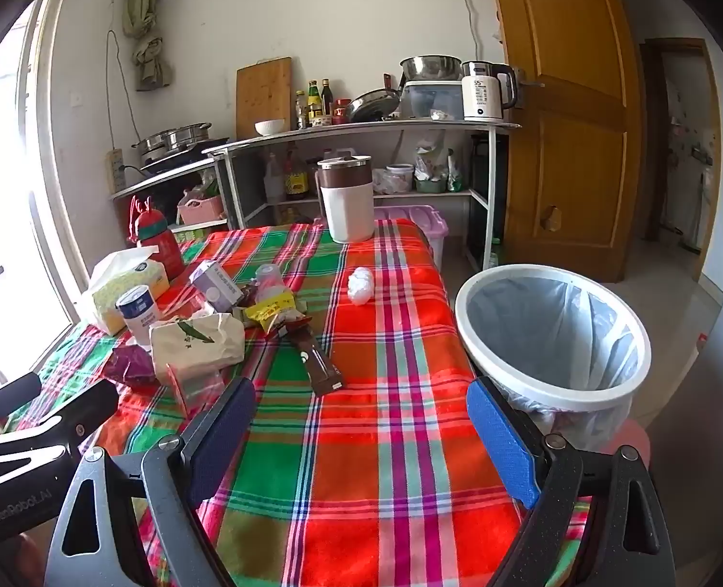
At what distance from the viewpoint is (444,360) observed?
0.238 meters

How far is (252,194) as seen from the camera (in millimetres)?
1217

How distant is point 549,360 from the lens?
360mm

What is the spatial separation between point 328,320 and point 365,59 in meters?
1.415

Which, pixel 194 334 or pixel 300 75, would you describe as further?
pixel 300 75

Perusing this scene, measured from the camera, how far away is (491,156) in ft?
2.979

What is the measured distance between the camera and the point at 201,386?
0.743 feet

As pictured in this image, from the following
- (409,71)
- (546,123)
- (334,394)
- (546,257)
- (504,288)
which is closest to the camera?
(334,394)

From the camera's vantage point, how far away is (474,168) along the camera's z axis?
4.034ft

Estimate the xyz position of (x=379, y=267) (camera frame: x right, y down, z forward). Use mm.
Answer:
(24, -35, 396)

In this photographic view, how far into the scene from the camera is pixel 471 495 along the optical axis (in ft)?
0.451

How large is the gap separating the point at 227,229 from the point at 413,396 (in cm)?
117.0

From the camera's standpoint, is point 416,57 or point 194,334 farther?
point 416,57

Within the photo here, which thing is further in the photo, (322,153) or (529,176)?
(322,153)

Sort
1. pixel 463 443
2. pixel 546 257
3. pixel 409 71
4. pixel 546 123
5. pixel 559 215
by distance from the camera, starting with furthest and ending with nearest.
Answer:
pixel 546 257
pixel 559 215
pixel 409 71
pixel 546 123
pixel 463 443

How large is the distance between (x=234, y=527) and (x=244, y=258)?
42.0 cm

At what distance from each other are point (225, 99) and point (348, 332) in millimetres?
1596

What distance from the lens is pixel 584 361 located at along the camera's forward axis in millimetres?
316

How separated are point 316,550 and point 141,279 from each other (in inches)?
16.26

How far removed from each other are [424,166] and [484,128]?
1.168 feet

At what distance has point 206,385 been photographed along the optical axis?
0.229 meters

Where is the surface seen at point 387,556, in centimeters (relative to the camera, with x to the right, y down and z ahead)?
(1.5, 14.2, 11.2)

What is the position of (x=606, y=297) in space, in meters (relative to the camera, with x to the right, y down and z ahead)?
(0.322, 0.002, 0.290)
